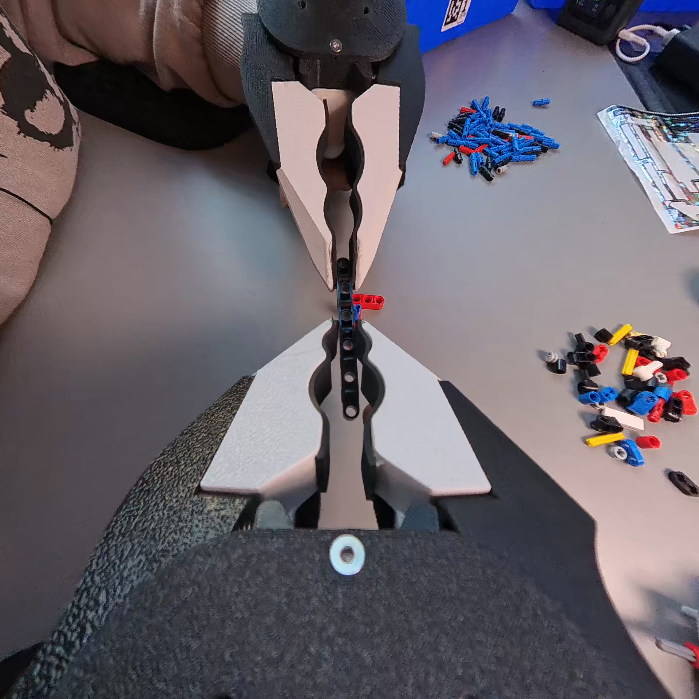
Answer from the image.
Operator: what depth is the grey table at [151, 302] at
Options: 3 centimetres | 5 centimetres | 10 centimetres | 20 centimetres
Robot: 20 centimetres
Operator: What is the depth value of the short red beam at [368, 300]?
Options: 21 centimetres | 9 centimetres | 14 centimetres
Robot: 21 centimetres
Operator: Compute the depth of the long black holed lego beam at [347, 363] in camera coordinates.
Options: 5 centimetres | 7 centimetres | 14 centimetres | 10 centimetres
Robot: 14 centimetres
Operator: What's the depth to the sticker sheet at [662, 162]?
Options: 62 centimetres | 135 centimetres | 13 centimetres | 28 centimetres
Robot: 28 centimetres
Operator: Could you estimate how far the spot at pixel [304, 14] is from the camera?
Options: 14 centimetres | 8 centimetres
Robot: 14 centimetres
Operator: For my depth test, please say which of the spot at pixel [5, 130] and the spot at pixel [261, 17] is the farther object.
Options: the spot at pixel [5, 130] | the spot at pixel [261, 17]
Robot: the spot at pixel [5, 130]
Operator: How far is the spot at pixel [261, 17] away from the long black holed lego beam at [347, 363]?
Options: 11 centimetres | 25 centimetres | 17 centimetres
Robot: 17 centimetres
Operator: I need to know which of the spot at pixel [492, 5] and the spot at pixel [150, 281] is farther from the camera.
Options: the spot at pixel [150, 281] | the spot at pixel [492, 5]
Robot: the spot at pixel [492, 5]
